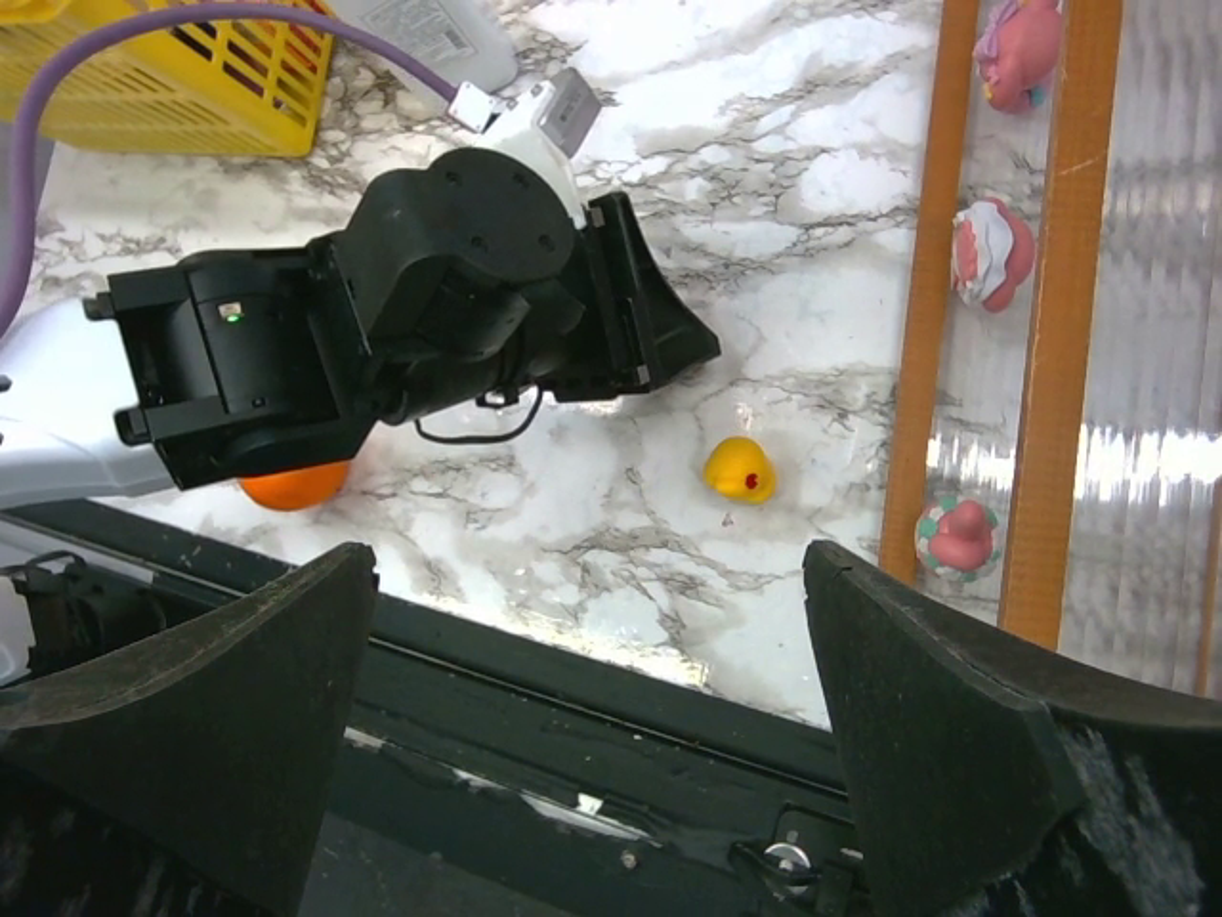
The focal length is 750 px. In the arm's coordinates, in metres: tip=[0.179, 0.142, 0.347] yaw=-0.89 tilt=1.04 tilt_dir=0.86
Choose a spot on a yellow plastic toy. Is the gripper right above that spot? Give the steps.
Yellow plastic toy: at (739, 472)
Going straight down, the gripper lands at: (768, 567)
Error right in the picture: about -0.008 m
Error up in the picture: about 0.053 m
Picture right, in the arm's axes = (cos(yaw), sin(yaw)) = (cos(-0.89), sin(-0.89)) = (0.629, -0.777)
Picture up, in the arm's axes = (-sin(yaw), cos(yaw)) = (0.777, 0.629)
Move = error right * picture right + error up * picture up = -0.008 * (0.629, -0.777) + 0.053 * (0.777, 0.629) = (0.036, 0.040) m
Goal = tip + move = (0.179, 0.142) + (0.036, 0.040) = (0.215, 0.182) m
Distance to move = sqrt(0.036^2 + 0.040^2) = 0.054 m
Lined up (within 0.02 m)? 0.054 >= 0.02, so no
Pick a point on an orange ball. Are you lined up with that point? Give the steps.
Orange ball: at (287, 491)
Going straight down, the gripper lands at: (768, 567)
Error right in the picture: about -0.317 m
Error up in the picture: about 0.056 m
Picture right, in the arm's axes = (cos(yaw), sin(yaw)) = (cos(-0.89), sin(-0.89)) = (0.629, -0.777)
Picture up, in the arm's axes = (-sin(yaw), cos(yaw)) = (0.777, 0.629)
Move = error right * picture right + error up * picture up = -0.317 * (0.629, -0.777) + 0.056 * (0.777, 0.629) = (-0.156, 0.282) m
Goal = tip + move = (0.179, 0.142) + (-0.156, 0.282) = (0.023, 0.424) m
Distance to move = sqrt((-0.156)^2 + 0.282^2) = 0.322 m
Lined up (within 0.02 m)? 0.322 >= 0.02, so no
